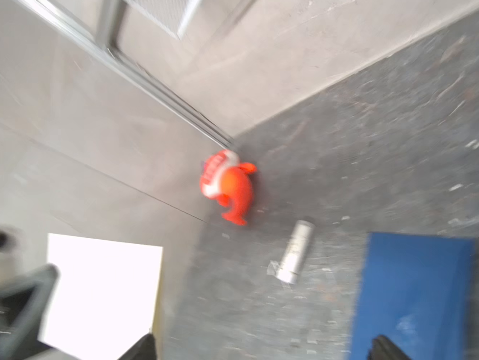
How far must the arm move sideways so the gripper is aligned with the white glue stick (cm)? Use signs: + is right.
5.7

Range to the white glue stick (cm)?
39.4

